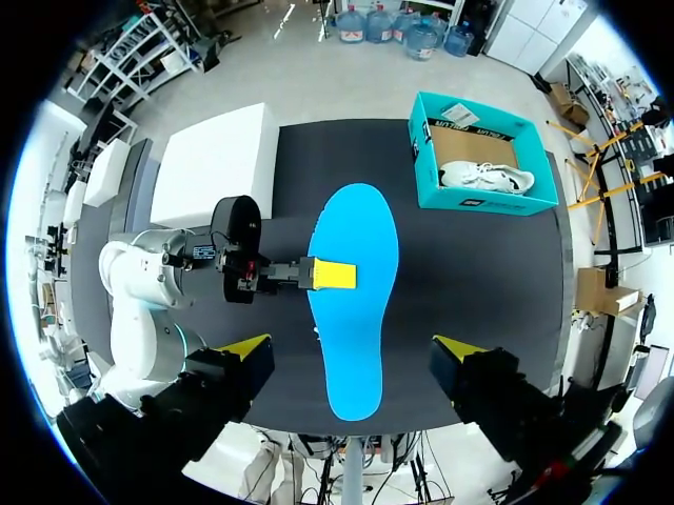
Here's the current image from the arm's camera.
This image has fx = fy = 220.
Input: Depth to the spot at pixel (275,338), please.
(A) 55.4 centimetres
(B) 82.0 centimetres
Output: (A) 55.4 centimetres
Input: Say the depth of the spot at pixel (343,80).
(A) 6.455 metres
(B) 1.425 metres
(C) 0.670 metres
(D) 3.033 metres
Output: (B) 1.425 metres
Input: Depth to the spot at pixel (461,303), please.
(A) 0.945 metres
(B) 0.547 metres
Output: (B) 0.547 metres
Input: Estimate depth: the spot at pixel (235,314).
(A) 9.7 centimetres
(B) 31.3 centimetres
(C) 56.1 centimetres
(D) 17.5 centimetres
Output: (C) 56.1 centimetres
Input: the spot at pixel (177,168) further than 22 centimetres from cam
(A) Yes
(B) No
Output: (A) Yes
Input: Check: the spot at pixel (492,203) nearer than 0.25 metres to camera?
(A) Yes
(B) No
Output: (B) No
